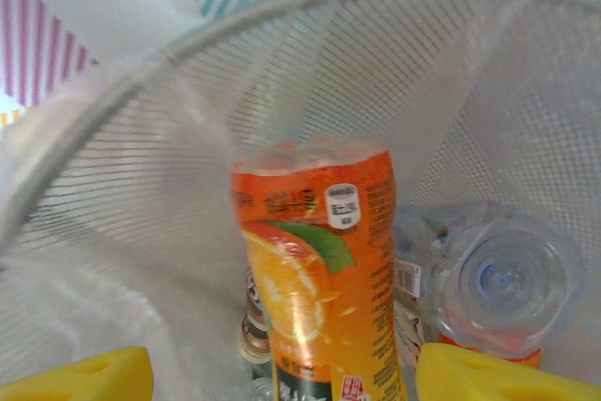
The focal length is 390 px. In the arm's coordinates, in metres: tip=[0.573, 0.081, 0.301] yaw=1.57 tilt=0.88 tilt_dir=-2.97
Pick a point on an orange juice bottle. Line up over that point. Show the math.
Orange juice bottle: pixel (321, 296)
Going straight down, the gripper lands at: (317, 372)
Error right in the picture ≈ 0.006 m
Error up in the picture ≈ 0.025 m
Picture right, in the arm's axes = (cos(yaw), sin(yaw)) = (cos(1.57), sin(1.57)) = (0.001, 1.000)
Picture up, in the arm's axes = (-sin(yaw), cos(yaw)) = (-1.000, 0.001)
Move = error right × picture right + error up × picture up = 0.006 × (0.001, 1.000) + 0.025 × (-1.000, 0.001) = (-0.025, 0.006) m
Target = tip + move = (0.573, 0.081) + (-0.025, 0.006) = (0.548, 0.087) m
Distance to move = √((-0.025)² + 0.006²) = 0.026 m
Lined up to begin with (within 0.02 m)? 0.026 ≥ 0.02, so no
